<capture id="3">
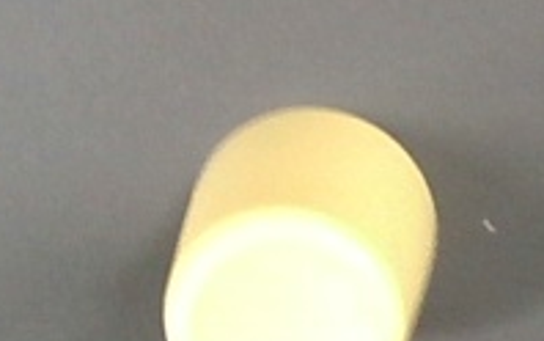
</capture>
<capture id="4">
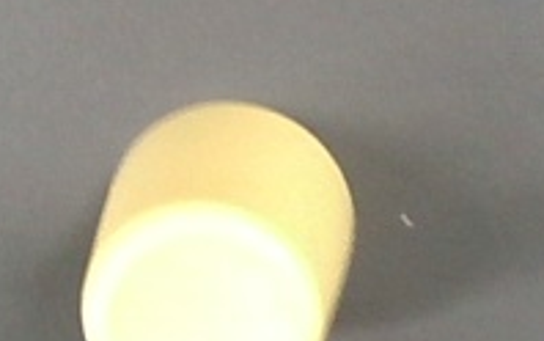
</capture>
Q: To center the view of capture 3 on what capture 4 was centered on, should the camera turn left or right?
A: Right
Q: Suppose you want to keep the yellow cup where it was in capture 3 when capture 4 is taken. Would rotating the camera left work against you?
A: No
